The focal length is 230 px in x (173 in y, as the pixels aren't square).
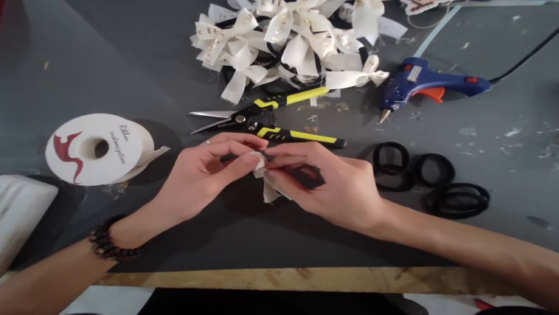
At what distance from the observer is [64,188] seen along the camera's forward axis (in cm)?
28.1

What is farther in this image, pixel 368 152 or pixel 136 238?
pixel 368 152

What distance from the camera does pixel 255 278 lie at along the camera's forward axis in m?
0.30

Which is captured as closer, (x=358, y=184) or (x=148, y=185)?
(x=358, y=184)

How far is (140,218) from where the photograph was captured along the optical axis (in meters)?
0.23

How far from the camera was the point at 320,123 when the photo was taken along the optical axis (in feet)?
1.02

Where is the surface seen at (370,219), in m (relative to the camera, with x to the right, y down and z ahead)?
(0.082, 0.074, 0.234)

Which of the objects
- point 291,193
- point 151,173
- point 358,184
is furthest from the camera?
point 151,173

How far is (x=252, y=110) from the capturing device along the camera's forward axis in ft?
0.97

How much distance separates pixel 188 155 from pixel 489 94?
405 mm

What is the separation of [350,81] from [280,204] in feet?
0.71

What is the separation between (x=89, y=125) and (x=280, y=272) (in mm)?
329

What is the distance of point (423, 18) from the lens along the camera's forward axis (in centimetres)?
33.2

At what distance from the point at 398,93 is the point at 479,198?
0.19 m

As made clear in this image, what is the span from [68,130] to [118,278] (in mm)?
247

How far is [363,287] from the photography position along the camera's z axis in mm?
306

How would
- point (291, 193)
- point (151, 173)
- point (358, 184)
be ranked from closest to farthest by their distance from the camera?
point (358, 184)
point (291, 193)
point (151, 173)

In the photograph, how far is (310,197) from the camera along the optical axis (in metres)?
0.23

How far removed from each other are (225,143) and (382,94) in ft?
0.72

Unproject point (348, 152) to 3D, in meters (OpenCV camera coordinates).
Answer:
(0.089, -0.009, 0.314)

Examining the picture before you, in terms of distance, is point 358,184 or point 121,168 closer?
point 358,184

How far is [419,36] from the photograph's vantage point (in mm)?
329

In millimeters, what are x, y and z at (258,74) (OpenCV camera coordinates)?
(-26, -135, 274)
